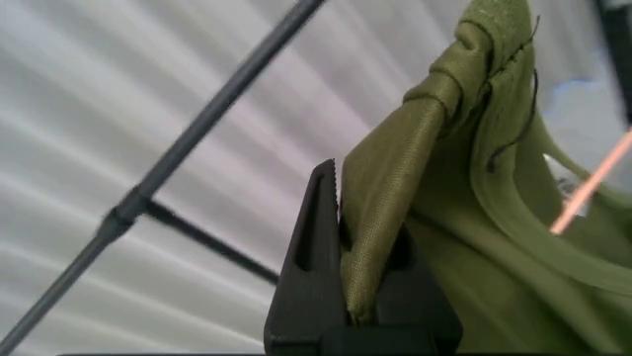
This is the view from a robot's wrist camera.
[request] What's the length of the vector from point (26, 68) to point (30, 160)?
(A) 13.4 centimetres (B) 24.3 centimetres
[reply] B
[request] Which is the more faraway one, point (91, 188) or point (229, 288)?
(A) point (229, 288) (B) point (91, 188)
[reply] A
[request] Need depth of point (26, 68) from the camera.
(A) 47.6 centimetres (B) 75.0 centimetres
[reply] B
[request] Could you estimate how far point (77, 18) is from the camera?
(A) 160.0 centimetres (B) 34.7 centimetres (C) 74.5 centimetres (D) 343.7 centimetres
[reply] C
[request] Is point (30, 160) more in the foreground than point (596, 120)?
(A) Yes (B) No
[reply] A
